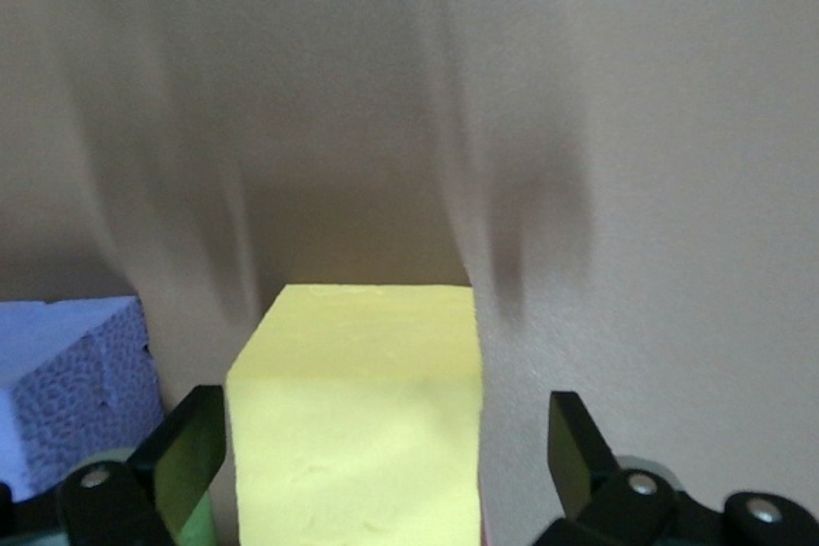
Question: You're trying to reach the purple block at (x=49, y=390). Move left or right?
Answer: left

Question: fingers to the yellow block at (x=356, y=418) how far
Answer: ~4.2 centimetres

